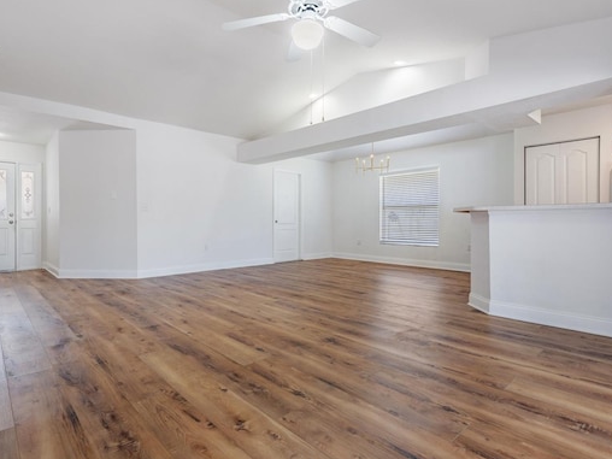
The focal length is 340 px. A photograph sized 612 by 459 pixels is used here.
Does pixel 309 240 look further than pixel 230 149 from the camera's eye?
Yes

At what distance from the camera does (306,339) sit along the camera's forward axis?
8.99 feet

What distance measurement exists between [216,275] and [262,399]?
4252mm

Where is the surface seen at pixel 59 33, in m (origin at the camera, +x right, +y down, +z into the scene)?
(-2.68, -2.13, 3.50)

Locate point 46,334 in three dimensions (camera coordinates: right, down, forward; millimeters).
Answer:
(-2172, 875, 2718)

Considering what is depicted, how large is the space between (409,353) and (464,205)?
16.9 feet

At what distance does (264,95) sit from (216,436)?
529 centimetres

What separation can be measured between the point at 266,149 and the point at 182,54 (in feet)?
7.68

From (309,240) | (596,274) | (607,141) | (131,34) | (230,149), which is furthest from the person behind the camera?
(309,240)

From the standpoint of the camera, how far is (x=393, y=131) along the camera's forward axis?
15.4 feet

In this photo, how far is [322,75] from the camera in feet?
17.7

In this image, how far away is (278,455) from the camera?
1.37 metres

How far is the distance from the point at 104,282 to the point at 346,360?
4.32 metres

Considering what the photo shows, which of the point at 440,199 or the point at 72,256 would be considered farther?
the point at 440,199

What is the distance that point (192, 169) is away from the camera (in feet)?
20.4

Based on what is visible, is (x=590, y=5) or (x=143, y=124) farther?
(x=143, y=124)

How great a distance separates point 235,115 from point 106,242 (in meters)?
3.12

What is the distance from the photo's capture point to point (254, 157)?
6571mm

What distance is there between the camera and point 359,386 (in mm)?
1985

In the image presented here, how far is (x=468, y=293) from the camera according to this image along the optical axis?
4630 millimetres

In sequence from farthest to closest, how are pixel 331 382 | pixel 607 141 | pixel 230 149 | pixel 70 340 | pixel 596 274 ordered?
1. pixel 230 149
2. pixel 607 141
3. pixel 596 274
4. pixel 70 340
5. pixel 331 382

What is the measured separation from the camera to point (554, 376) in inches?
86.9

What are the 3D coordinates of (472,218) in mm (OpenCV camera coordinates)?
(1868, -125, 4018)
